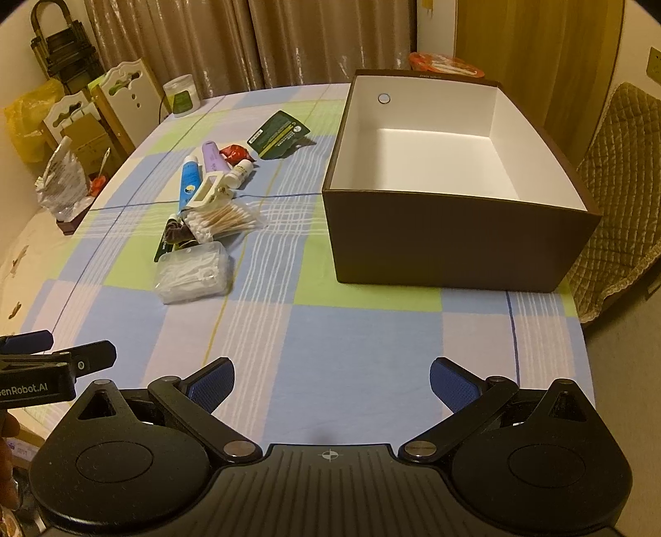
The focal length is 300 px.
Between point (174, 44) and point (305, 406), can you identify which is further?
point (174, 44)

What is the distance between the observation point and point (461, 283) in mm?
293

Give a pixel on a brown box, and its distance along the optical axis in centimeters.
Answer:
(455, 244), 24.9 centimeters

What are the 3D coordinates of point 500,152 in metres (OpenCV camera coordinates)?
(0.286, -0.224, 0.424)

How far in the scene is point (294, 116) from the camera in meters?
0.573

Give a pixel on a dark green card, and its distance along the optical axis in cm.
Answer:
(279,134), 48.9 cm

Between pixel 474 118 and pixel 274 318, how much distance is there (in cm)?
47.4

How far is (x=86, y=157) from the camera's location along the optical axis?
0.986m

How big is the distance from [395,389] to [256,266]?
0.670 ft

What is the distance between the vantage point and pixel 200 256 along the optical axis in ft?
1.085

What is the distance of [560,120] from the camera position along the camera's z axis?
24.77 inches

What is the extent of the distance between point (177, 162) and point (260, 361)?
1.542 ft

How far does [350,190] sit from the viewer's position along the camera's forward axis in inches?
8.75

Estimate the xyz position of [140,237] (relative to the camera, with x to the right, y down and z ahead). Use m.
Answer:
(-0.295, -0.076, 0.411)

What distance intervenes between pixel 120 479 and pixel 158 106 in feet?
5.367

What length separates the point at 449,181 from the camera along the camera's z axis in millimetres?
403

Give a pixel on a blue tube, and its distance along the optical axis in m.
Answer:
[189,182], 0.449 m

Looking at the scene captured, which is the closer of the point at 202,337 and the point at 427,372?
the point at 427,372

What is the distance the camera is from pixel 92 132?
90.5 centimetres

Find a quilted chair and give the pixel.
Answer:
(620, 174)

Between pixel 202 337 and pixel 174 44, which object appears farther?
pixel 174 44
